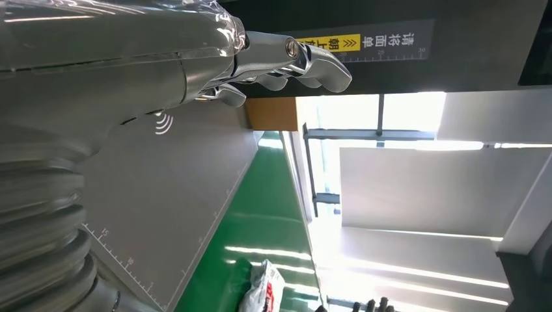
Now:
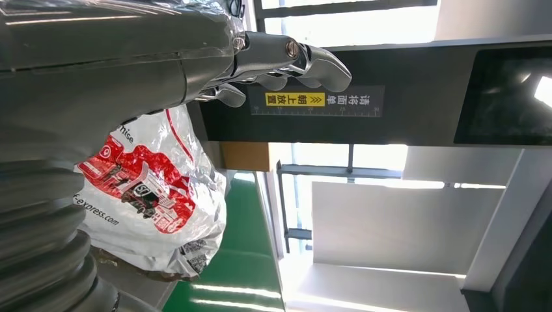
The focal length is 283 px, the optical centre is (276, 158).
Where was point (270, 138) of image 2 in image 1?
[297, 92]
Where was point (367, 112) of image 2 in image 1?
[411, 54]
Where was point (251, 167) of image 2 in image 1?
[278, 127]
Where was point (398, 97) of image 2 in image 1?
[450, 33]
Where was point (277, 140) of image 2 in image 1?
[305, 93]
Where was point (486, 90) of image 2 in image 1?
out of view
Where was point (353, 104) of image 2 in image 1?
[394, 46]
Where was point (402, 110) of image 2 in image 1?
[454, 49]
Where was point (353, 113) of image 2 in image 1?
[394, 56]
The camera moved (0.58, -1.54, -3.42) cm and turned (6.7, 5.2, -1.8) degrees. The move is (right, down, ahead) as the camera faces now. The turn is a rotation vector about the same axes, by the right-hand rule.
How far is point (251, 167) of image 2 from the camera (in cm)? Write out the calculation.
Same point in image 1: (278, 127)
Lens distortion: small
Corrected for the turn = (278, 127) rotated by (-6.7, -5.2, 1.8) degrees = (253, 160)
Disparity in y = 160 - 167 = -7 px, too small to triangulate
Depth ≈ 58.8 cm
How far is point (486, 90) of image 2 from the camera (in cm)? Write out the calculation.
Same point in image 1: out of view, so can't triangulate
Depth ≈ 36.1 cm
